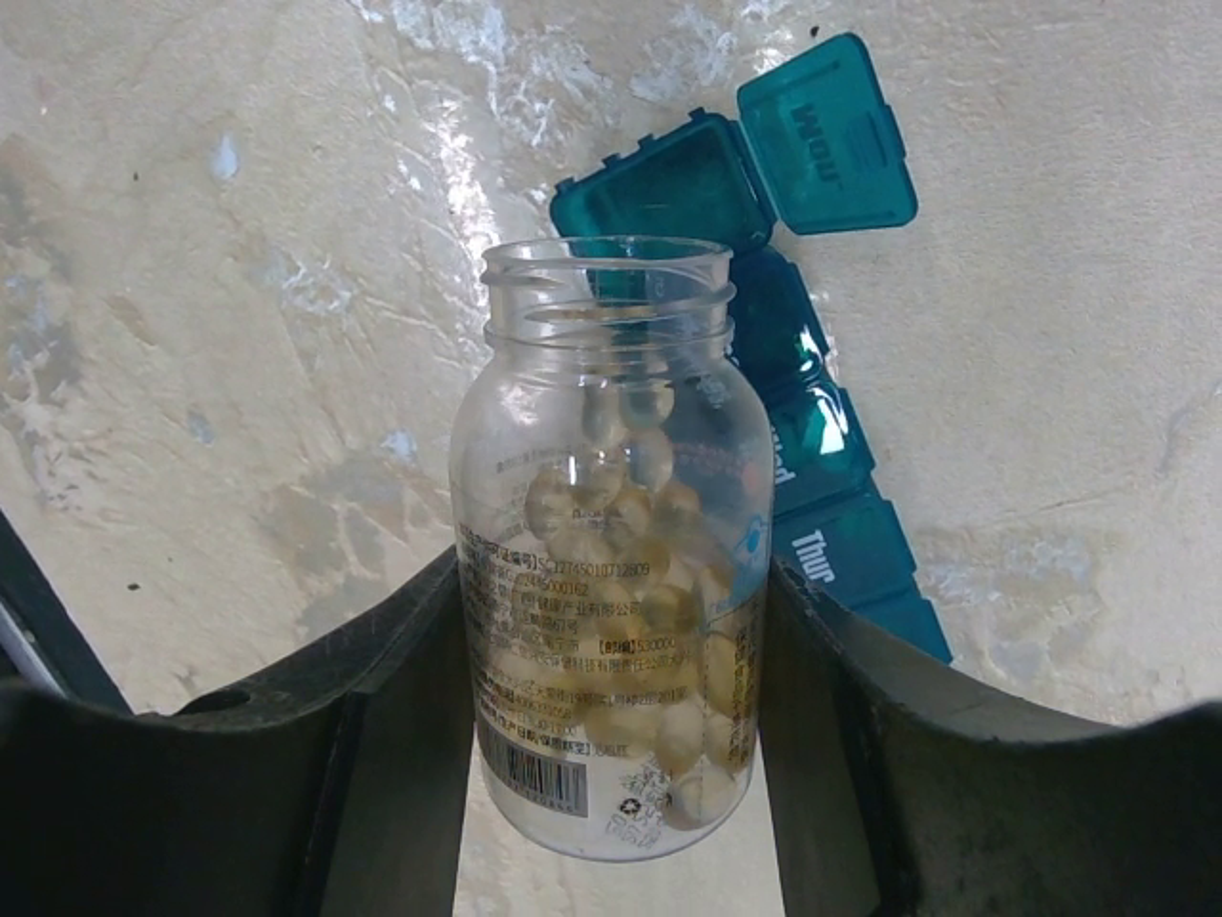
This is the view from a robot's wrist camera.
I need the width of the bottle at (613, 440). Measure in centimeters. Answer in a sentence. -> The bottle at (613, 440) measures 4.7 centimeters across.
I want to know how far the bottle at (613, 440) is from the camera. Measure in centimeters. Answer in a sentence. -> The estimated depth of the bottle at (613, 440) from the camera is 9.9 centimeters.
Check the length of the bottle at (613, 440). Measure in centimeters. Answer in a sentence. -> The maximum extent of the bottle at (613, 440) is roughly 9.4 centimeters.
